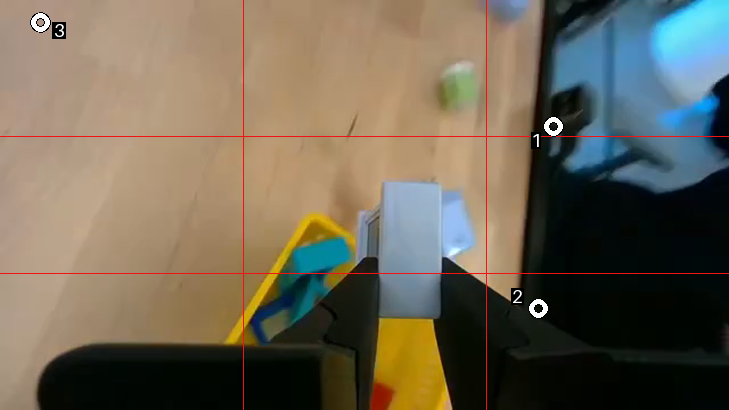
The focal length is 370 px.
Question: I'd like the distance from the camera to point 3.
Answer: Around 22.4 cm

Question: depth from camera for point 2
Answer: Around 41.1 cm

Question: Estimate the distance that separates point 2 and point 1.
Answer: Around 22.4 cm

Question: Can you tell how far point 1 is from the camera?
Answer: Around 46.1 cm

